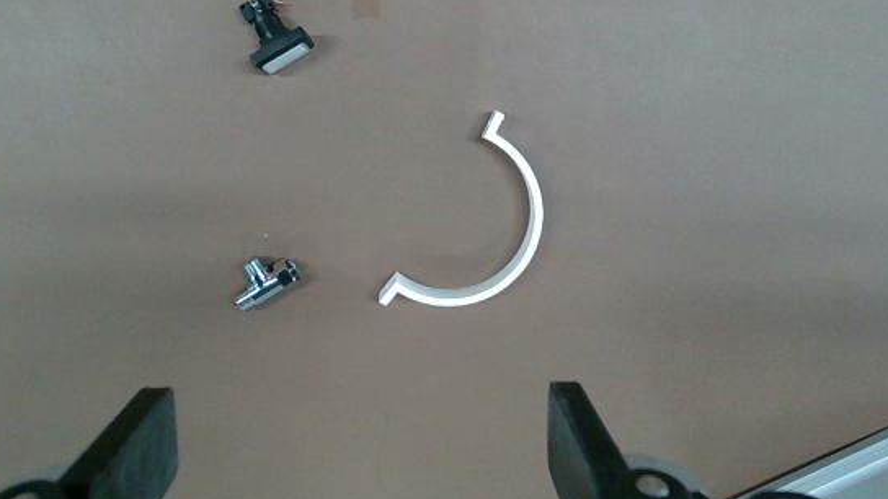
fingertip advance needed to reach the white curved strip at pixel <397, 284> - 37.7 cm
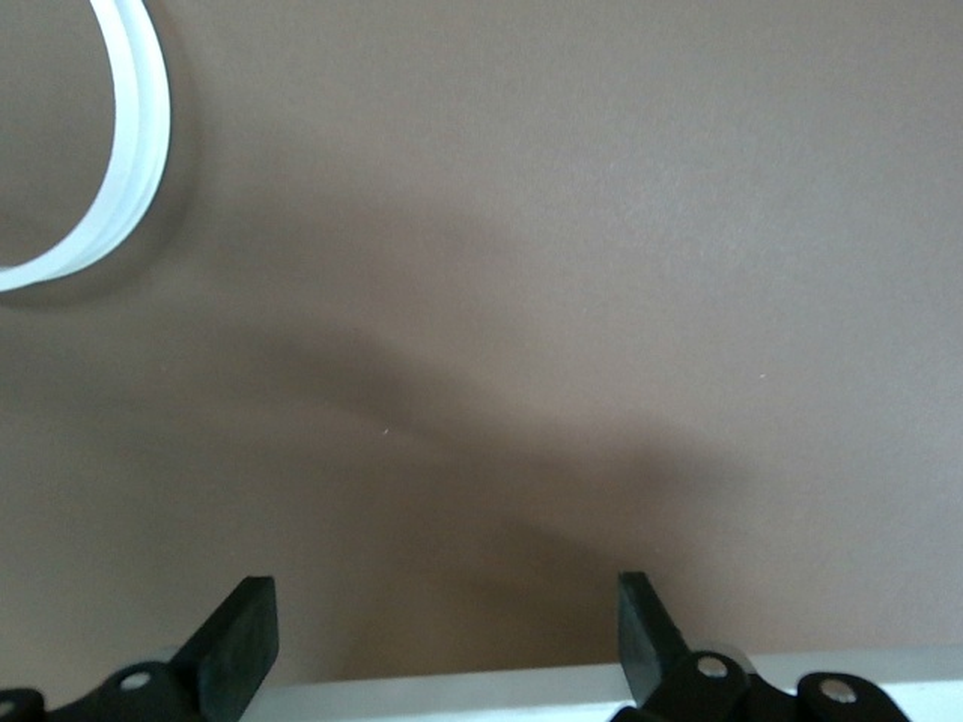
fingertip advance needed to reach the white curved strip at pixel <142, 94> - 6.1 cm
